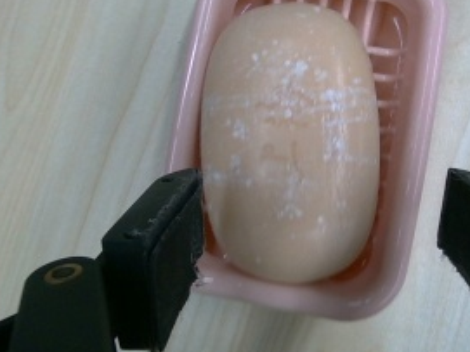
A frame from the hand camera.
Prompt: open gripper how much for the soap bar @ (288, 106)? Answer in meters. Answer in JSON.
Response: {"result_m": 0.056}

